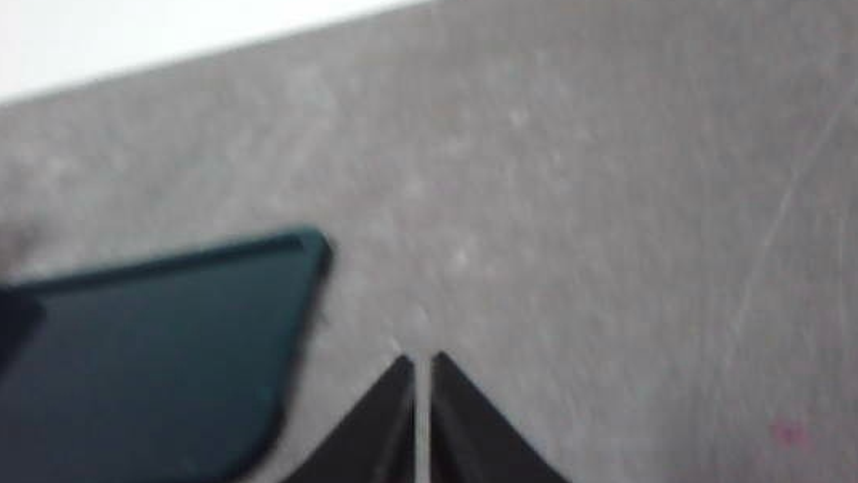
Prompt: Operator check: the dark tray near 119,369 left or right of TCP?
Response: Left

Prompt: Does the TCP fall short of the dark tray near 119,369 after 0.3 metres along its heading?
Response: No

